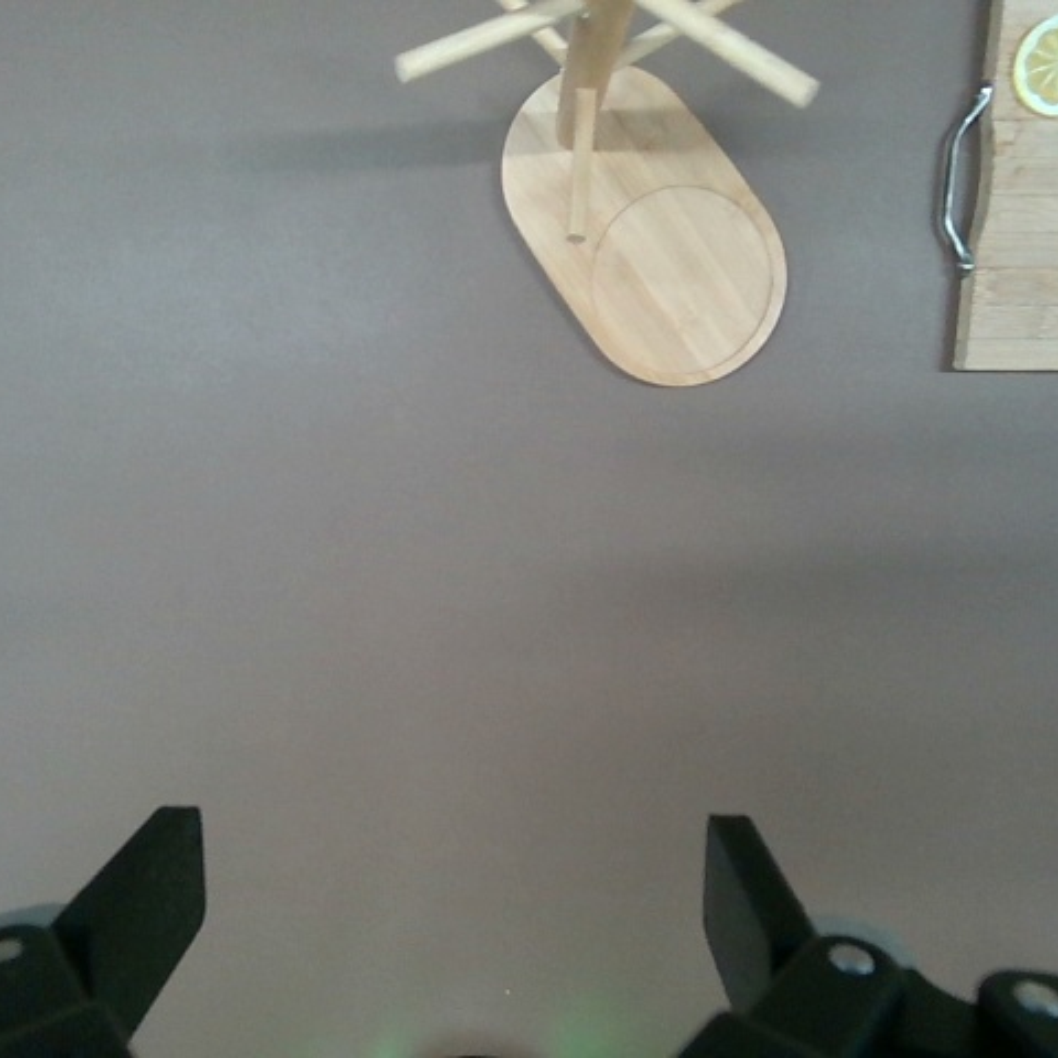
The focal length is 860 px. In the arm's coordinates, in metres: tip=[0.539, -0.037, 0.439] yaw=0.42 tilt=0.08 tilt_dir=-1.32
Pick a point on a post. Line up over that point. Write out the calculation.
Post: pixel (598, 34)
Where the gripper would land: (503, 519)
Offset right in the image: about 0.049 m
Offset up in the image: about 0.231 m
Image right, in the arm's axes = (cos(yaw), sin(yaw)) = (cos(0.42), sin(0.42)) = (0.913, 0.408)
Image up, in the arm's axes = (-sin(yaw), cos(yaw)) = (-0.408, 0.913)
Move = offset right * image right + offset up * image up = 0.049 * (0.913, 0.408) + 0.231 * (-0.408, 0.913) = (-0.050, 0.231) m
Goal = tip + move = (0.539, -0.037) + (-0.050, 0.231) = (0.489, 0.194) m
Length of the move = sqrt((-0.050)^2 + 0.231^2) = 0.236 m
Lined up already (within 0.02 m)? 0.236 >= 0.02, so no
